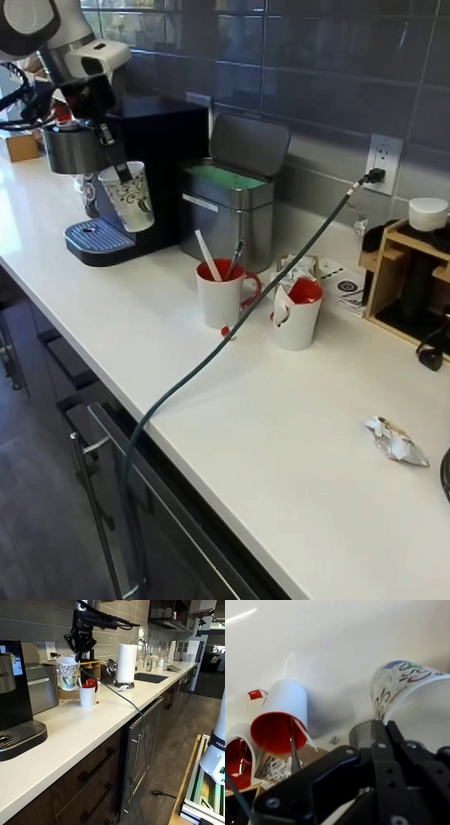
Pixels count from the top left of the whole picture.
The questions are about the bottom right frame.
Input: How much distance separates the camera from the spot at pixel (449, 622)? (Unit: centimetres)
Output: 37.6 centimeters.
Input: Determine the distance from the spot at pixel (449, 622) to the spot at pixel (353, 743). (Unit: centimetres)
Output: 29.1 centimeters.
Input: Is the spot at pixel (353, 743) less than 30 centimeters out from the lens?
Output: No.
Input: Judging from the image, how far is the spot at pixel (291, 645) from the spot at pixel (308, 760)? (Unit: centimetres)
Output: 26.0 centimeters.
Input: Estimate the distance between the camera and the spot at pixel (404, 809). (Unit: centimetres)
Output: 7.3 centimeters.
Input: What's the range from the camera to the spot at pixel (291, 645)? (Unit: centimetres)
Output: 39.3 centimeters.
